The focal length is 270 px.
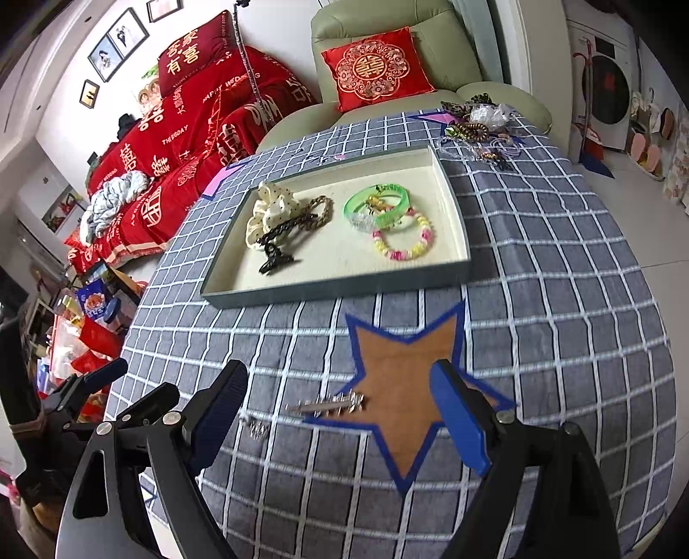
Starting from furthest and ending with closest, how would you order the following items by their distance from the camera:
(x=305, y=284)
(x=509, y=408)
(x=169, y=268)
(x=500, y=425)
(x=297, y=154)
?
(x=297, y=154)
(x=169, y=268)
(x=305, y=284)
(x=509, y=408)
(x=500, y=425)

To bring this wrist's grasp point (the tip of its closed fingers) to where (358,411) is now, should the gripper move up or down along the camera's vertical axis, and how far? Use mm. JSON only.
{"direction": "down", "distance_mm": 56}

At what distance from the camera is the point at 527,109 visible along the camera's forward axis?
17.92 inches

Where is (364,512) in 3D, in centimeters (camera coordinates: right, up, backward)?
(2.0, -16.0, -14.4)

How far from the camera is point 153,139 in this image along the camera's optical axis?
54.99 inches

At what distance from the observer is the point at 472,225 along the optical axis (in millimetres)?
249

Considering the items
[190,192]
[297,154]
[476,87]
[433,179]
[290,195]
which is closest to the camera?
[433,179]

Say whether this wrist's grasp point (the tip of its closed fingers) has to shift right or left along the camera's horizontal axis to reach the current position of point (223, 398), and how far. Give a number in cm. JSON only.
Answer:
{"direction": "left", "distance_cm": 4.5}

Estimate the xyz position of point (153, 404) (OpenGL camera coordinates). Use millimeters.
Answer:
(-121, -73, -132)

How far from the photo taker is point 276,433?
0.659 feet

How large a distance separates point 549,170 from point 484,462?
1.287 feet

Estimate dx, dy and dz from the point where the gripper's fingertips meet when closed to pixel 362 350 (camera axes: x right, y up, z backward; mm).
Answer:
(20, -11, -90)

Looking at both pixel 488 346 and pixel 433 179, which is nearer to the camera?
pixel 488 346

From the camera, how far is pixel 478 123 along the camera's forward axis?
0.32 meters

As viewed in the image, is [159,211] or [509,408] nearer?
[509,408]

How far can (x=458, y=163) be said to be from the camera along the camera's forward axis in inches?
12.28

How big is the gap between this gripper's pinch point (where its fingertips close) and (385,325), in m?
0.10

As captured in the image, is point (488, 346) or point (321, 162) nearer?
point (488, 346)

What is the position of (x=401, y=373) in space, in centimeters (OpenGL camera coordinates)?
(5.0, -6.2, -19.7)

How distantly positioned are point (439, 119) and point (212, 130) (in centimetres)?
107.8

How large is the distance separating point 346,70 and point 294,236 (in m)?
0.99

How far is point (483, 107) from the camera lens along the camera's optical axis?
1.003 feet

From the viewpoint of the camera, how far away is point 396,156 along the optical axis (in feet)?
1.06

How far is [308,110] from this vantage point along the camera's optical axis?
870 mm

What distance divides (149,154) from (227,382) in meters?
2.28

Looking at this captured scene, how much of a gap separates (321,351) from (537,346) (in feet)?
0.61

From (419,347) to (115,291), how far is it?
93.0cm
